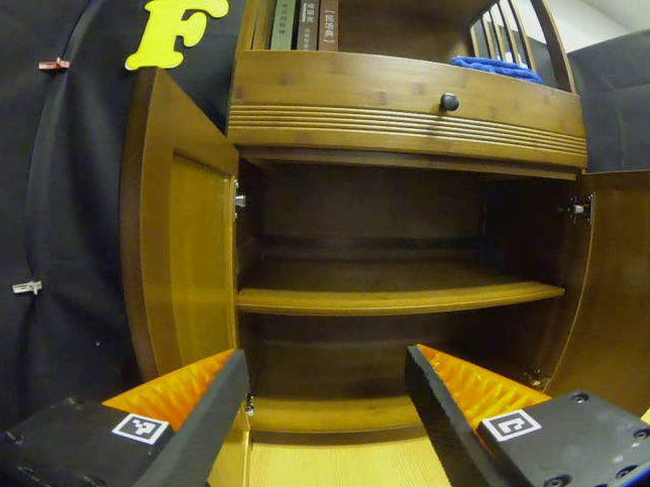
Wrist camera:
How far is the spot at (327, 417) located from the drawer near (406, 110), in meters?
about 0.620 m
Next: depth of the spot at (327, 417) minus depth of the drawer near (406, 110). Measure in meters.
about 0.185 m
Depth comparison between the spot at (543, 283) and the small dark knob near (448, 102): which is farther?
the spot at (543, 283)
